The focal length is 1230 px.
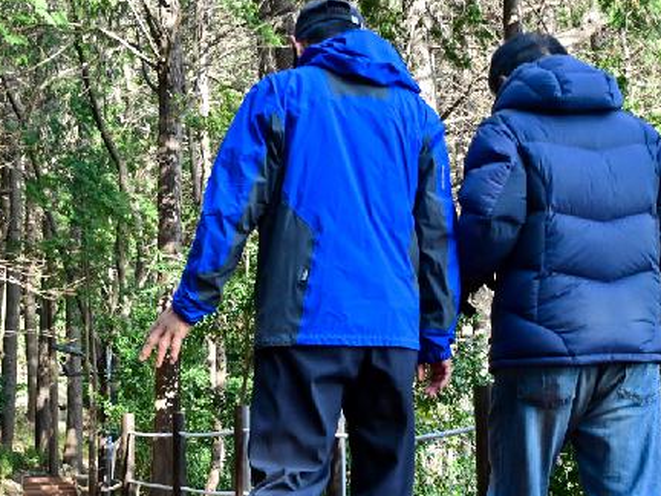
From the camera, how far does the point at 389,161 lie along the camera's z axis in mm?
4024

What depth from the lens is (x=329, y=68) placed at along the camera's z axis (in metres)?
4.11

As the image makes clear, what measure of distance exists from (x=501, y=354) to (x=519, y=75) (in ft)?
3.28

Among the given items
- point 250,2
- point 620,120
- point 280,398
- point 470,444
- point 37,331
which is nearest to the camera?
point 280,398

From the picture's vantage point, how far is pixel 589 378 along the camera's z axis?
4.12 m

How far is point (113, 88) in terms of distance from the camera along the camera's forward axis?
27.2m

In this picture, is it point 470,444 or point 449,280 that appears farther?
point 470,444

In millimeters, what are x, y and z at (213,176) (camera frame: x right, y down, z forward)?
(-361, -216, 3799)

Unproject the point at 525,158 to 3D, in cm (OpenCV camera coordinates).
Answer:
(66, -30, 420)

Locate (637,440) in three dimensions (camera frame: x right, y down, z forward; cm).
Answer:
(105, 66, 417)

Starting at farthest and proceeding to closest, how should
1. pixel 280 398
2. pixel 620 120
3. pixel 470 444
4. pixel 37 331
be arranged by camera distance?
pixel 37 331, pixel 470 444, pixel 620 120, pixel 280 398

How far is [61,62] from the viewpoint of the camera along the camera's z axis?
22.5 m

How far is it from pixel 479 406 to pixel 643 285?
2.24 metres

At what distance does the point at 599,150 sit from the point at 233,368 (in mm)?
13160

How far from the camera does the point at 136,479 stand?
52.5 feet

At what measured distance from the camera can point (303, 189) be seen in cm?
387

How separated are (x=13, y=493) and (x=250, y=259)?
12.3 metres

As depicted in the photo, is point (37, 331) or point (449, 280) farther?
point (37, 331)

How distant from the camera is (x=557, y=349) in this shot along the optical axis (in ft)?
13.3

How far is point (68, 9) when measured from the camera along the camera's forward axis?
591 inches

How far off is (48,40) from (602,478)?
18.3 metres

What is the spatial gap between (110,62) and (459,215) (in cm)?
1878
